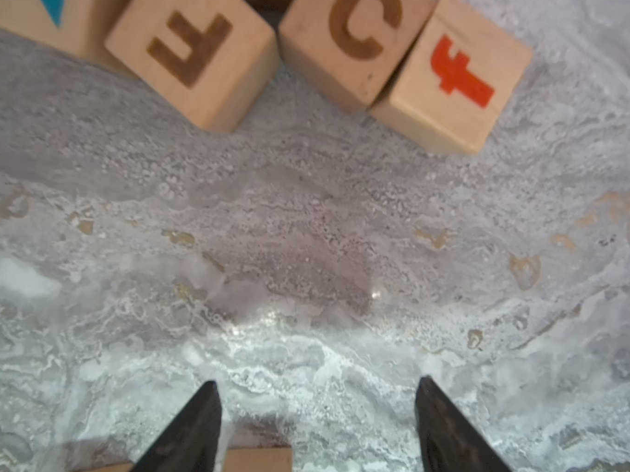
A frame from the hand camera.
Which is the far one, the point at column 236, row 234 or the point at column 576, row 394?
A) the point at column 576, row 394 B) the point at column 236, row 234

A) the point at column 576, row 394

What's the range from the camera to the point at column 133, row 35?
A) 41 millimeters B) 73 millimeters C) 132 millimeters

B) 73 millimeters

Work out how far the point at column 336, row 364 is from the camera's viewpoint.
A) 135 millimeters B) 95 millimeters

A) 135 millimeters

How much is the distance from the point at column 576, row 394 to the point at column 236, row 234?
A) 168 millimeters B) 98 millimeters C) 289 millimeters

A) 168 millimeters

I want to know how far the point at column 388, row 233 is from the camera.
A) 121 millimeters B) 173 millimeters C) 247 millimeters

A) 121 millimeters

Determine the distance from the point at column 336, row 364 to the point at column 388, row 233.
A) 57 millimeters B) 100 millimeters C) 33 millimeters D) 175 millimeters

A) 57 millimeters

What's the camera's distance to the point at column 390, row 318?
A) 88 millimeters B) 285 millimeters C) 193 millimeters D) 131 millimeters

D) 131 millimeters

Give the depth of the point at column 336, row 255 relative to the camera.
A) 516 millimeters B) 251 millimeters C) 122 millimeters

C) 122 millimeters

